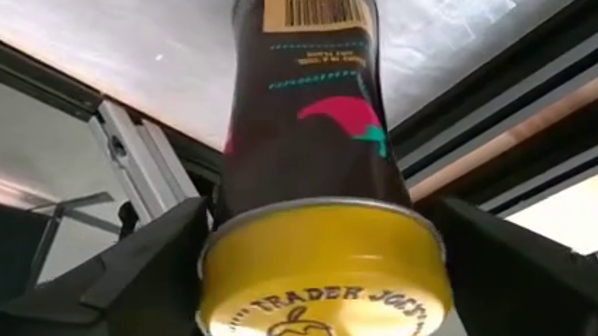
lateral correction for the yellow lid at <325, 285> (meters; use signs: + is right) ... -0.003
